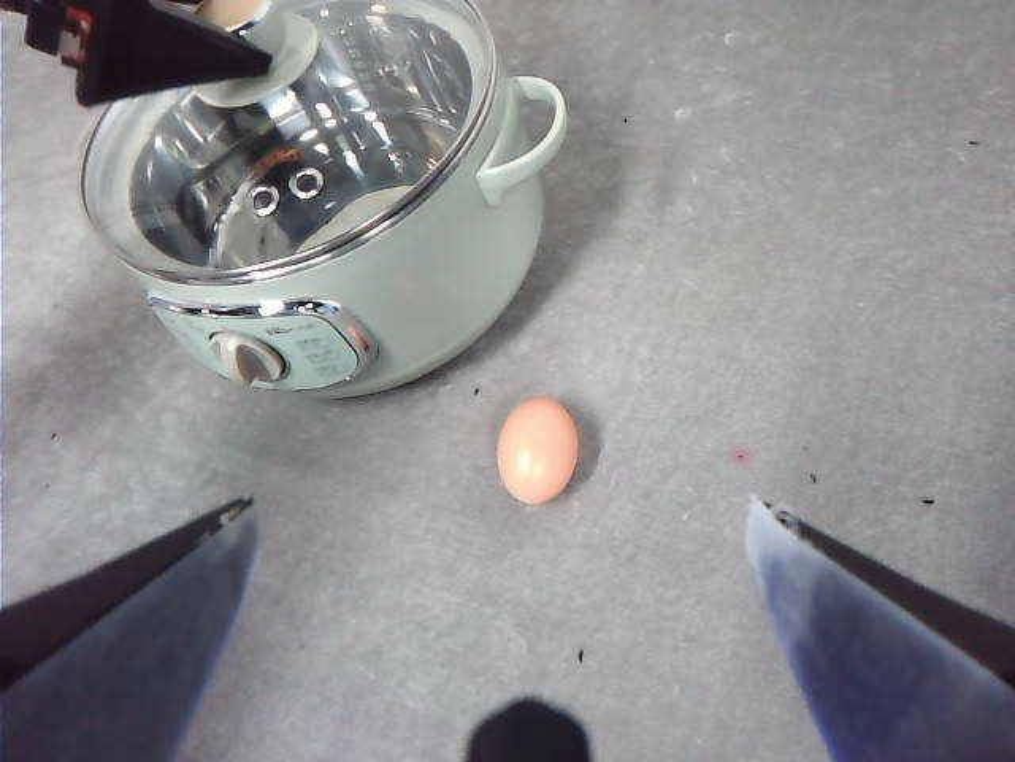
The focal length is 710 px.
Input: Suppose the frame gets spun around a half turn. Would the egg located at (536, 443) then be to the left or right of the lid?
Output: left
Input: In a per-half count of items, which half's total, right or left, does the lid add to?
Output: left
